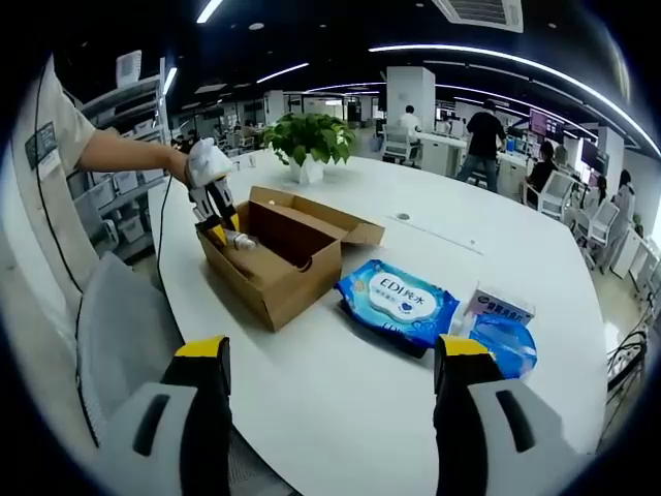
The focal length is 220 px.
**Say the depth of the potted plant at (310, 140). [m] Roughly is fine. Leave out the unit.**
0.73

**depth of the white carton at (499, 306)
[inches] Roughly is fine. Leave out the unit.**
10

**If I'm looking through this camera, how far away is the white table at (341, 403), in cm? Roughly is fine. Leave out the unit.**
21

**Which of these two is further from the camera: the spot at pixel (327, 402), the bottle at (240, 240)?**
bottle at (240, 240)

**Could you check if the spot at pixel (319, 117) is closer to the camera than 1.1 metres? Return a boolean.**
True

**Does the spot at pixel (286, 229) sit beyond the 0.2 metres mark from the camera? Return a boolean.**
True

